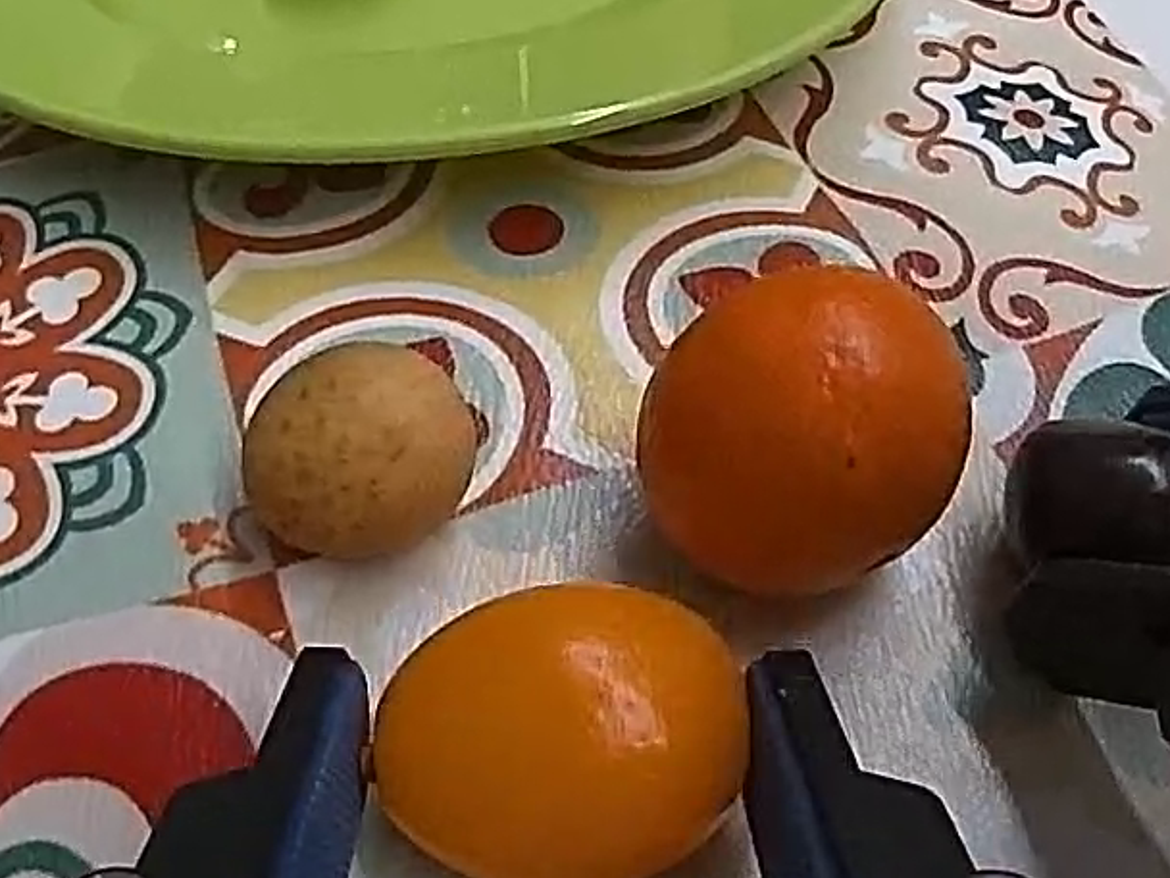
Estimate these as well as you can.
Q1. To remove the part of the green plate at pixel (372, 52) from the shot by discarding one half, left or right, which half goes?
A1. left

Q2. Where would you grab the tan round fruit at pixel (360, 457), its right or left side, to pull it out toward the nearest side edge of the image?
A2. left

